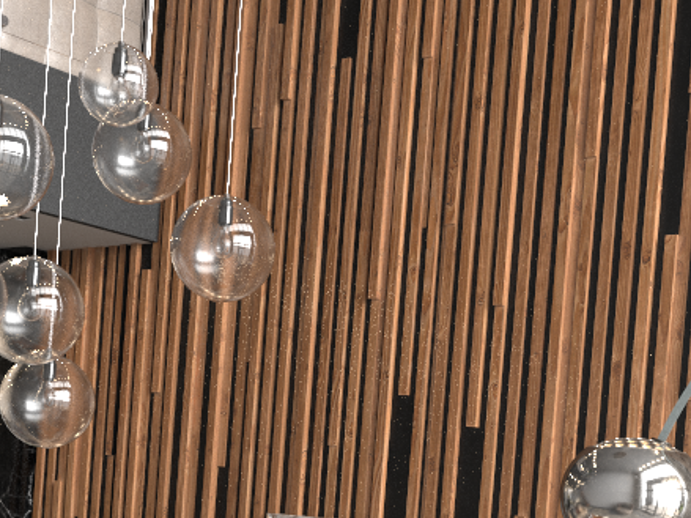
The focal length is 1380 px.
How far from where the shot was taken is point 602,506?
2867 mm

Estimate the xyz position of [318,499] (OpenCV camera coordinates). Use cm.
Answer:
(-11, 98, 561)

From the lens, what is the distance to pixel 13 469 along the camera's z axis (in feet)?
21.9

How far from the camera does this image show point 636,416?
15.6ft

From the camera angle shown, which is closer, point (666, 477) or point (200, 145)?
point (666, 477)

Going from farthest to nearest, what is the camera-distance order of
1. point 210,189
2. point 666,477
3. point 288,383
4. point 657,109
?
1. point 210,189
2. point 288,383
3. point 657,109
4. point 666,477

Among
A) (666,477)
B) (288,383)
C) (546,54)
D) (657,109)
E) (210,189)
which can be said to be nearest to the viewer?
(666,477)

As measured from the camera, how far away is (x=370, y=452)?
548 cm

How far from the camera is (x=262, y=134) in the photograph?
6159mm

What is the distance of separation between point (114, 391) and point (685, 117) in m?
2.95

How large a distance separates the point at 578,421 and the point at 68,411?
2154mm

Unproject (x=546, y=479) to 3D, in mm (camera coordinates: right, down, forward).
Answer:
(728, 785, 4924)

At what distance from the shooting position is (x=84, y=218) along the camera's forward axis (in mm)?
6145

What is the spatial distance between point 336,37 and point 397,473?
6.03ft

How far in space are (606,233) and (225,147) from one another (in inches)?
78.3

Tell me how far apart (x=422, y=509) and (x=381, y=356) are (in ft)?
2.13

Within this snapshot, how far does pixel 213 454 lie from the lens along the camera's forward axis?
5.99m

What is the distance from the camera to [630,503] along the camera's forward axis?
2842 millimetres

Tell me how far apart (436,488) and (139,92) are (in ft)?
8.84

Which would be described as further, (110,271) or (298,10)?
(110,271)

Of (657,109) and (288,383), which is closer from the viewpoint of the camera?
(657,109)

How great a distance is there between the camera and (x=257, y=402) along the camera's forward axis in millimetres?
5918

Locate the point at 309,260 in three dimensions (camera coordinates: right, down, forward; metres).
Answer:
(-0.15, 0.01, 5.84)
